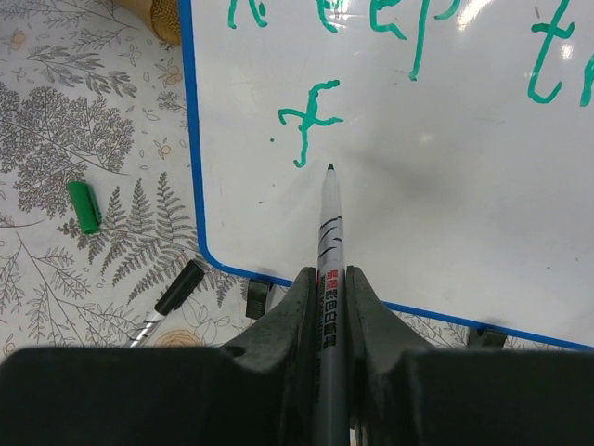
Figure out whether the whiteboard at (511, 205) or pixel (544, 80) is nearer the camera.
pixel (544, 80)

Of the two, pixel (536, 339) and the green cap at (83, 207), which one is farther back?
green cap at (83, 207)

Work out which of pixel (372, 344) and the marker at (329, 242) is closer to the camera.
pixel (372, 344)

Taking 31 cm as the threshold, is pixel (514, 137) beyond it from the camera?
No

camera to pixel (149, 213) distance pls
(Unit: cm) Just the number.
31.6

dist the green cap at (83, 207) to the whiteboard at (511, 205)? (Unit: cm) Just the number.
29.2

distance from the marker at (329, 242) to pixel (514, 137)? (Unit: cm) Just the number.
10.8

I'm wondering how far pixel (372, 344) is from pixel (170, 333). (Unit: cm) Just the number.
24.4

